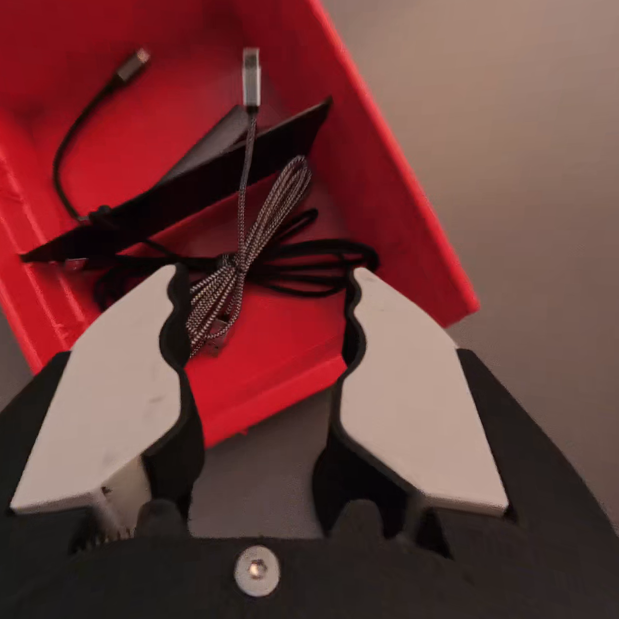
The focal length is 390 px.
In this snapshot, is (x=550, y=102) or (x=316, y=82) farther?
(x=550, y=102)

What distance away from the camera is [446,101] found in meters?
0.303

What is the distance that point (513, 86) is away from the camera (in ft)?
1.006

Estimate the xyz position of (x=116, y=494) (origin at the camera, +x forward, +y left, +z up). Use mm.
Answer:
(62, 32, -30)

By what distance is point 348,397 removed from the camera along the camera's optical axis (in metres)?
0.081

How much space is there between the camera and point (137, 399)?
2.98 inches

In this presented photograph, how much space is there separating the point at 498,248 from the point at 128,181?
0.928 feet

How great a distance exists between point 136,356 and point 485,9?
36.4 cm

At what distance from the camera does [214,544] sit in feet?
0.172

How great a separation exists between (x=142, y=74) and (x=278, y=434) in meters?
0.294

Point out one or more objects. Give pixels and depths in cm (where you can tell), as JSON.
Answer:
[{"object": "silver plug", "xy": [251, 75], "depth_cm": 19.2}, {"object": "short black lead", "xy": [59, 166], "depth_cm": 27.9}, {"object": "flat dark hub", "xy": [205, 179], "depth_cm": 23.4}, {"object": "black cable", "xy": [312, 260]}, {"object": "grey braided cable", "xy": [258, 229]}]

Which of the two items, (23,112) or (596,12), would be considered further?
(596,12)

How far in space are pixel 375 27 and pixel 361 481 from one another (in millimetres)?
336

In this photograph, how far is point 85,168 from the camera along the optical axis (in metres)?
0.281

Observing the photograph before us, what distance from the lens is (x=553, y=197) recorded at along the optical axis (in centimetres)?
31.0

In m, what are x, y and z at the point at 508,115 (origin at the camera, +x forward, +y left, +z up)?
(0.307, -0.145, 0.145)

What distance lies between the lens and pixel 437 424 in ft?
0.252
